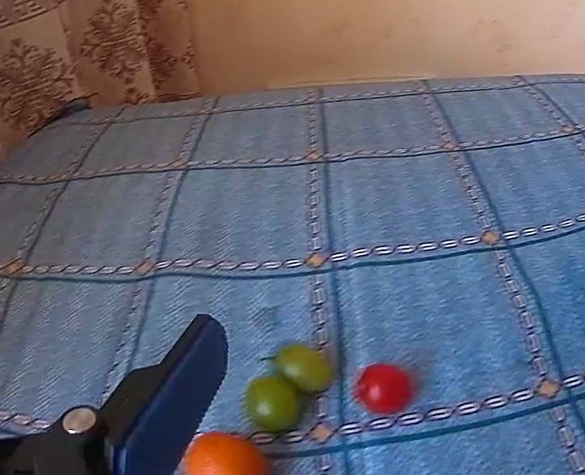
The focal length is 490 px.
[request] Give me the range from the camera to the surface at x=425, y=241.
[reply] Approximately 34.1 centimeters.
[request] Tell me the distance between the surface at x=18, y=11 and the surface at x=215, y=110.
[reply] Approximately 31.7 centimeters.
[request] What's the distance to the surface at x=515, y=368 from the camera position?
[reply] Approximately 25.2 centimeters.
[request] Which of these two is further from the camera: the surface at x=163, y=169, the surface at x=425, y=442?
[reply] The surface at x=163, y=169.
[request] Depth of the surface at x=380, y=409 from the viewer?
[reply] Approximately 24.0 centimeters.
[request] How far is the surface at x=163, y=169 away from the surface at x=515, y=368?
[reply] Approximately 34.2 centimeters.
[request] Distance of the surface at x=18, y=11 from the lens?
[reply] Approximately 51.7 centimeters.
[request] Estimate the distance from the camera to the surface at x=215, y=110.
[reply] Approximately 54.6 centimeters.
